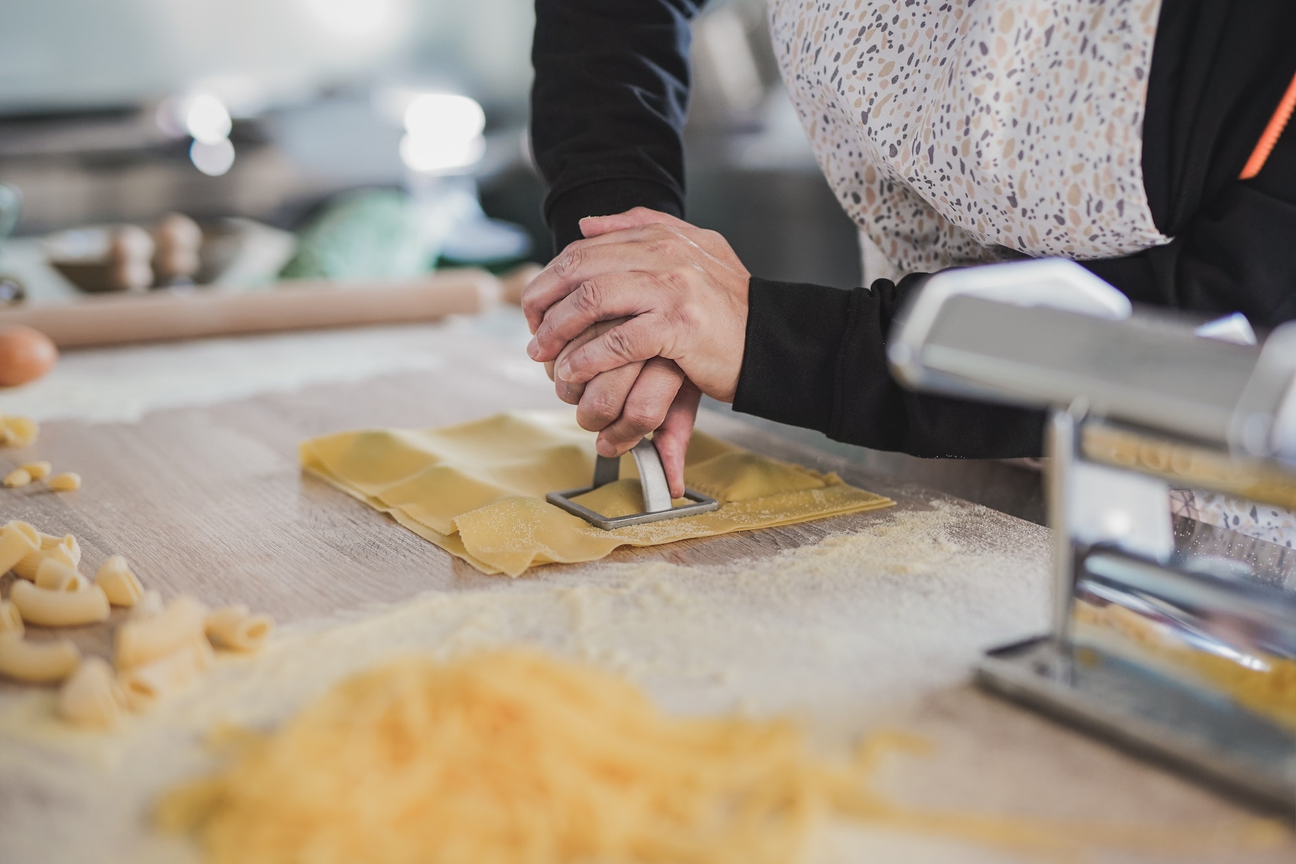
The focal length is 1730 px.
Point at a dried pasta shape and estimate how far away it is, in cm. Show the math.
Location: (59, 605)
Opposite edges: (9, 598), (107, 608)
Size in the image = √((107 − 9)² + (608 − 598)²) = 99 px
Actual size ≈ 4.0 cm
Depth = focal length × actual size ÷ size in the image = 1730 × 4.0 ÷ 99 = 69.9 cm
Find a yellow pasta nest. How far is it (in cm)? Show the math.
Location: (507, 776)
Opposite edges: (164, 802), (838, 776)
Size in the image = √((838 − 164)² + (802 − 776)²) = 675 px
Actual size ≈ 22.7 cm
Depth = focal length × actual size ÷ size in the image = 1730 × 22.7 ÷ 675 = 58.2 cm
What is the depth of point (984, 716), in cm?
63.5
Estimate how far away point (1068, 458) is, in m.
0.63
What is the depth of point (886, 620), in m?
0.70
